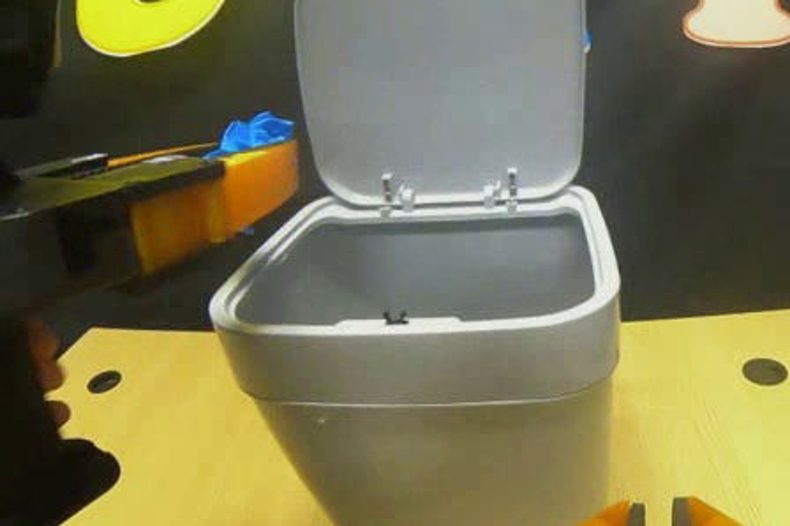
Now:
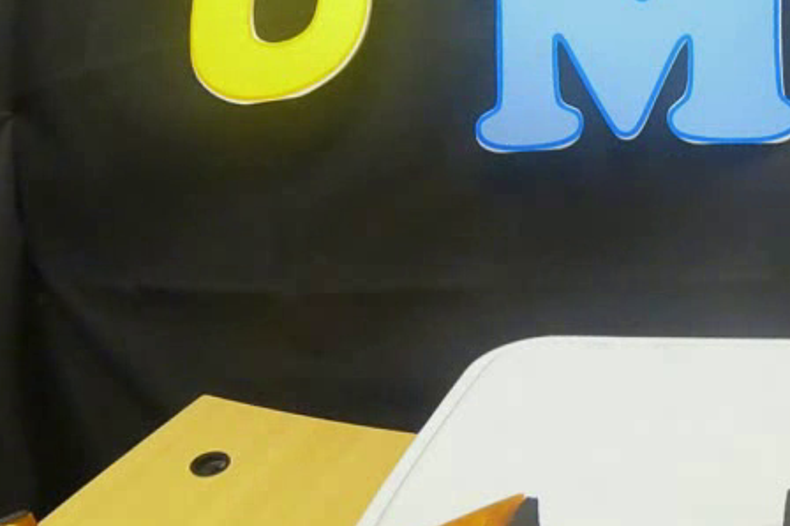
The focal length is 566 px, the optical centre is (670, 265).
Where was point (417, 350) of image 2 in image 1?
hidden
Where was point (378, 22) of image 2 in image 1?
out of view
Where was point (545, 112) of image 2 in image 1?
hidden
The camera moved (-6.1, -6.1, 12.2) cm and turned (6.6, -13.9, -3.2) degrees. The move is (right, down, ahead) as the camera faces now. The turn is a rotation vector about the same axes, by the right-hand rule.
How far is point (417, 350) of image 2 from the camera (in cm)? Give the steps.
In image 1: hidden, so can't triangulate
Depth ≈ 59.5 cm
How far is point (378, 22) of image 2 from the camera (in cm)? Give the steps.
In image 1: out of view, so can't triangulate
Depth ≈ 48.2 cm
